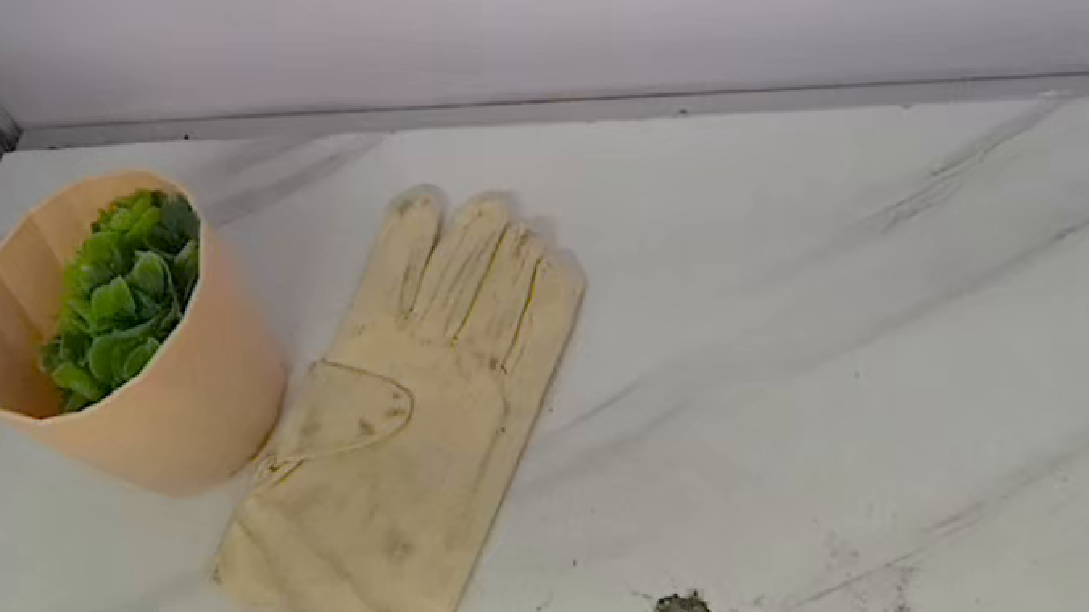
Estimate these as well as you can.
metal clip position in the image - no metal clip in view
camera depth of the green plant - 0.513 metres
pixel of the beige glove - [408, 445]
